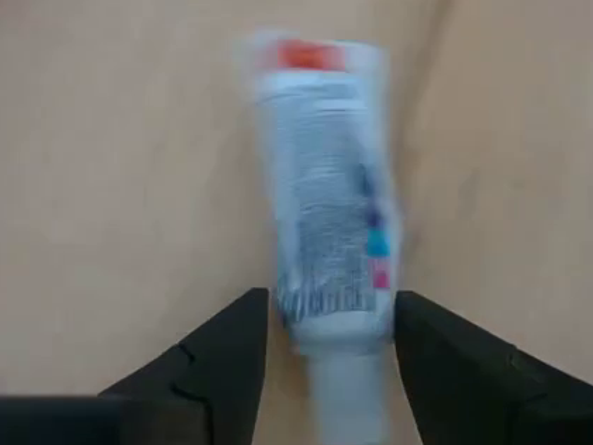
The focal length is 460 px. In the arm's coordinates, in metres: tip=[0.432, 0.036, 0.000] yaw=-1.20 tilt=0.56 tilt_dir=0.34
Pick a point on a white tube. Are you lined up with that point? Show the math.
White tube: pixel (326, 240)
Spot straight below the gripper: (341, 305)
Error right in the image ≈ -0.004 m
Error up in the image ≈ 0.014 m
Image right, in the arm's axes = (cos(yaw), sin(yaw)) = (cos(-1.20), sin(-1.20)) = (0.362, -0.932)
Image up, in the arm's axes = (-sin(yaw), cos(yaw)) = (0.932, 0.362)
Move = error right × image right + error up × image up = -0.004 × (0.362, -0.932) + 0.014 × (0.932, 0.362) = (0.012, 0.009) m
Goal = tip + move = (0.432, 0.036) + (0.012, 0.009) = (0.444, 0.045) m
Distance to move = √(0.012² + 0.009²) = 0.015 m
Lined up (within 0.02 m)? 0.015 < 0.02, so yes
